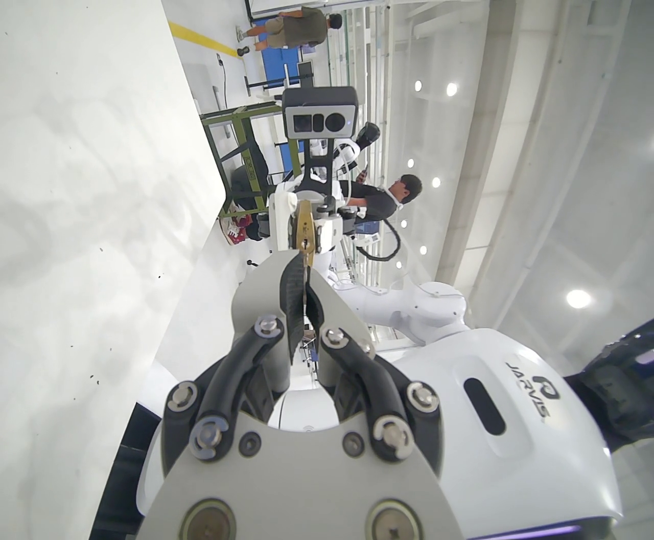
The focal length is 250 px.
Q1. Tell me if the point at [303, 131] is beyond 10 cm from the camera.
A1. Yep

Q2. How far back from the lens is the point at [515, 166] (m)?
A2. 3.104 m

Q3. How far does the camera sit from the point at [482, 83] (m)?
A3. 3.143 m

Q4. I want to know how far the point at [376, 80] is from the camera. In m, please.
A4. 4.516 m

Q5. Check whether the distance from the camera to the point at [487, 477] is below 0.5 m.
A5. Yep

